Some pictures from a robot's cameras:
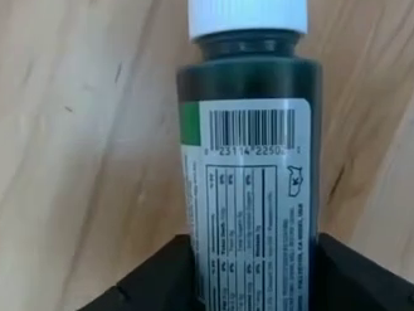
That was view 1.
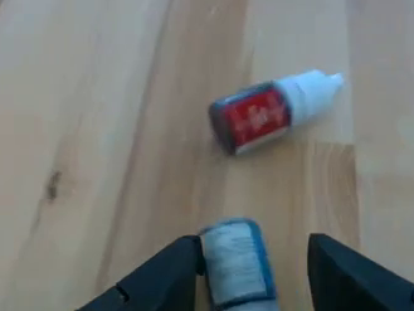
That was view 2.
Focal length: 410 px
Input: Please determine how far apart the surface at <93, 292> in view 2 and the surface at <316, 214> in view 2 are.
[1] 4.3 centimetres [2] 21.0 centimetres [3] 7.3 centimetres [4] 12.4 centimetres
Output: 3
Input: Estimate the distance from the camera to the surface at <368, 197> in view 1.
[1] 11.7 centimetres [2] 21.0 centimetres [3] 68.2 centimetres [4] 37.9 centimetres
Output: 1
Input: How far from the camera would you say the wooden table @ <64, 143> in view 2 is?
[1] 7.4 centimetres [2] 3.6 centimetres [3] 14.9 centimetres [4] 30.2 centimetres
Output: 3
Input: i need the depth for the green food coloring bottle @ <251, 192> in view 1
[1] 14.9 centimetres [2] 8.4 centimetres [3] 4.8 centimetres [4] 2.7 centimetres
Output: 2
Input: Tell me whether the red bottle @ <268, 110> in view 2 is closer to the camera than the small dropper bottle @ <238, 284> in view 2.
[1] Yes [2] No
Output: 2
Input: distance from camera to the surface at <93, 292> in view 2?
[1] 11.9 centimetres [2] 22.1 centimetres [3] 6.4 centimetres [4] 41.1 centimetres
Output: 1
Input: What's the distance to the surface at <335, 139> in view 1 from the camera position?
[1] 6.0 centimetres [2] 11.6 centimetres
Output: 2
